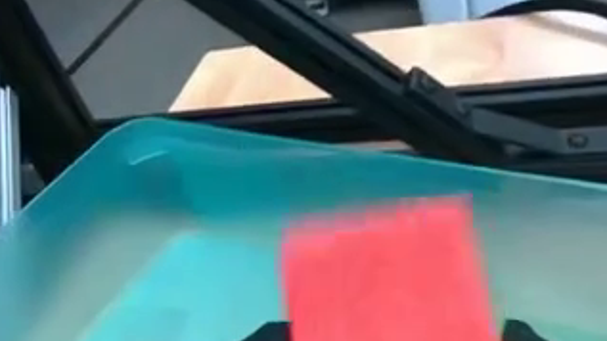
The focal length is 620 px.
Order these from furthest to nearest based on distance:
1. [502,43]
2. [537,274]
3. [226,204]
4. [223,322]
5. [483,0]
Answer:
[483,0], [502,43], [226,204], [223,322], [537,274]

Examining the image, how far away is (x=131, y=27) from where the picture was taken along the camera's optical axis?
2688 millimetres

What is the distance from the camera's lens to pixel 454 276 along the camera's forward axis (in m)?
0.09

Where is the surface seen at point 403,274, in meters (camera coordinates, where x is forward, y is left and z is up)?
(0.092, -0.015, -0.016)

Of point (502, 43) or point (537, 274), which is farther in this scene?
point (502, 43)

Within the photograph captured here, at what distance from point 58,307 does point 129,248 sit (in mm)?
45

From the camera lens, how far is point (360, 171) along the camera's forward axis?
254 millimetres

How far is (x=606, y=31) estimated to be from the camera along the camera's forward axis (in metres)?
0.39

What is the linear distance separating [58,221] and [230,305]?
0.285 ft

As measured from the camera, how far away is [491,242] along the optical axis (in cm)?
24.1

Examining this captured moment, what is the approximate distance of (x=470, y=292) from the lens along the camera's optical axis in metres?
0.09

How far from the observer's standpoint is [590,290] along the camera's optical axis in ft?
0.77

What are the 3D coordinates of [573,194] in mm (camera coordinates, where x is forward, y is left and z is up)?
(204, -91, -8)

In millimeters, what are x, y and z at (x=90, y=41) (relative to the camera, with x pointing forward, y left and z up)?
(2628, 858, 515)

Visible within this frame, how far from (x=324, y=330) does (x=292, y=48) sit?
0.636 feet

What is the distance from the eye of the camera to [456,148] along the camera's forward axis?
0.908 feet

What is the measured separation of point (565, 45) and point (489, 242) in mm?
202

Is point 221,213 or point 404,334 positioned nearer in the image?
point 404,334

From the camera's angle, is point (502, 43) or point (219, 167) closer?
point (219, 167)

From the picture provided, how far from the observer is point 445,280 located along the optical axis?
0.297 feet

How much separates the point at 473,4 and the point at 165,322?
1.73 metres

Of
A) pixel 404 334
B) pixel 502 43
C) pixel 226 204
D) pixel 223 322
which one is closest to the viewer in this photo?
pixel 404 334

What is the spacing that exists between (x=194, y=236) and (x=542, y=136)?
0.589 feet
